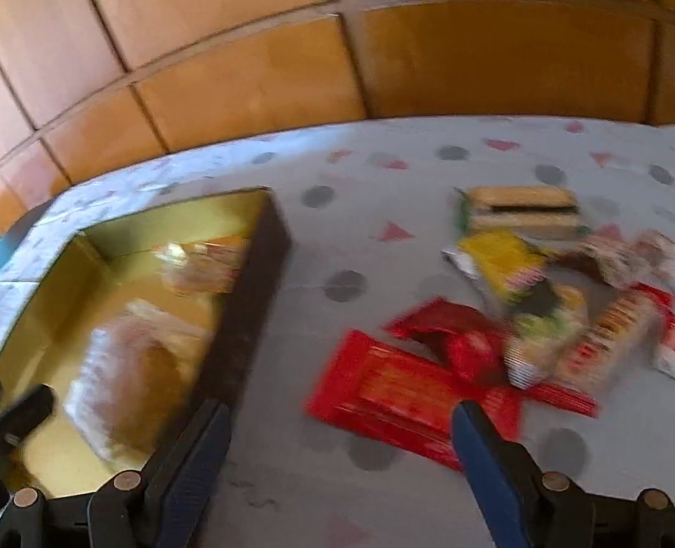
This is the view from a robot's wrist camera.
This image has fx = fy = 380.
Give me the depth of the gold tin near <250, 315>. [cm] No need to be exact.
25 cm

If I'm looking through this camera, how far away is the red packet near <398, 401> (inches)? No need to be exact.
8 in

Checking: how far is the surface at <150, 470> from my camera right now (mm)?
71 mm

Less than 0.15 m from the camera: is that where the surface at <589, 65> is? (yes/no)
no

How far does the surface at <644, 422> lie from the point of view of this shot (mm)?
153 mm

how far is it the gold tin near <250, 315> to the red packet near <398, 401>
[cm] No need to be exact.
11 cm

